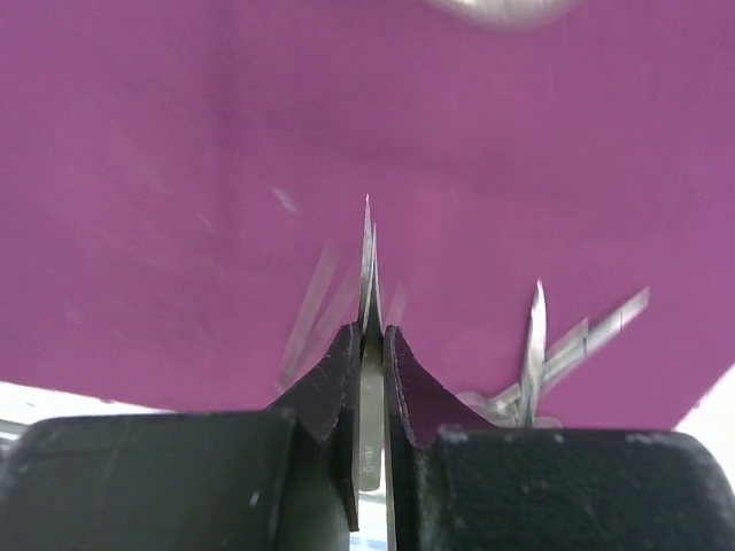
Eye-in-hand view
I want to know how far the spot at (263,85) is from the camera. 18.9 cm or so.
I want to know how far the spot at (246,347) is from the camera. 28.3 cm or so.
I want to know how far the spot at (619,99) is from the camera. 18.2 cm or so.
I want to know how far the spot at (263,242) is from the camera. 23.6 cm or so.
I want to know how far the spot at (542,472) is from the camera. 3.1 cm or so.
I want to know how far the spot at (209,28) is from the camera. 17.7 cm or so.
